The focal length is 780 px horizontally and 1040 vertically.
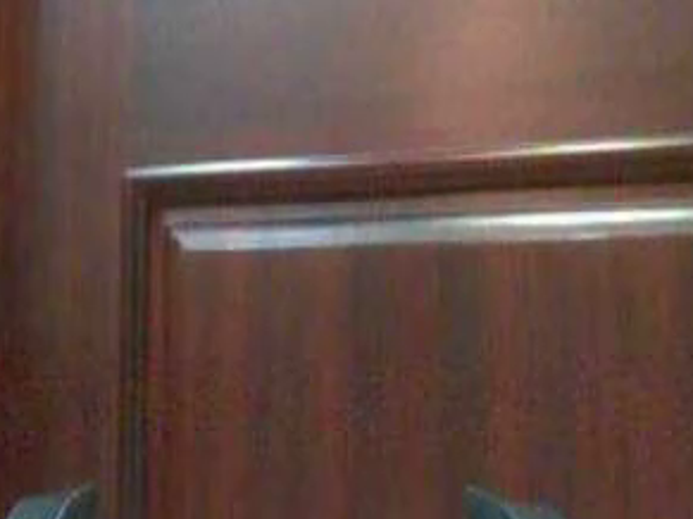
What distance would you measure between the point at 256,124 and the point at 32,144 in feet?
0.570

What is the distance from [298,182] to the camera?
544 mm

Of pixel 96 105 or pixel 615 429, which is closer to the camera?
pixel 615 429

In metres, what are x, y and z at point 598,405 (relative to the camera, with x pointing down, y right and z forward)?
(0.069, 0.157, 0.514)

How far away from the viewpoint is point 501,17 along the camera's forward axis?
540 millimetres

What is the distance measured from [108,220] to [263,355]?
138 mm

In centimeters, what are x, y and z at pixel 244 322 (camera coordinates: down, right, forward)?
(3.3, -7.3, 54.0)

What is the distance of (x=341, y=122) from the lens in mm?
545

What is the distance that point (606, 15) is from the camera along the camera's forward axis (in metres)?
0.533

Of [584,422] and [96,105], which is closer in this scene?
[584,422]

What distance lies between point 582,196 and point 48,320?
378mm

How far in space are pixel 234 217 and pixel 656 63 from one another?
28.8 centimetres

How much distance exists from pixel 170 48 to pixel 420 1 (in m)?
0.182

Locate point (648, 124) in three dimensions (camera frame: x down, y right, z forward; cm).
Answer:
(-6.5, 19.2, 52.5)

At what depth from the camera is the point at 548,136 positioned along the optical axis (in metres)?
0.530

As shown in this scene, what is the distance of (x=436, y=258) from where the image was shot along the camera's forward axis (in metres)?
0.531

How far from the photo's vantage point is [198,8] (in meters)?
0.562

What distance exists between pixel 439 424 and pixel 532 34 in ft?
0.674

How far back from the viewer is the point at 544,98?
0.533m

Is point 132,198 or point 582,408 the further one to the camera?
point 132,198

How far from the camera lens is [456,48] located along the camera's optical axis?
541 mm
